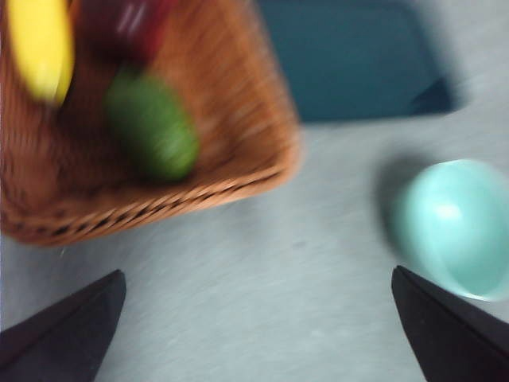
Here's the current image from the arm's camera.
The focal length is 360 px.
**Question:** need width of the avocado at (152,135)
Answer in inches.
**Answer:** 1.8 in.

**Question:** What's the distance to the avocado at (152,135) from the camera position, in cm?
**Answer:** 22.6 cm.

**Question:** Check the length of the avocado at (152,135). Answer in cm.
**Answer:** 7.6 cm.

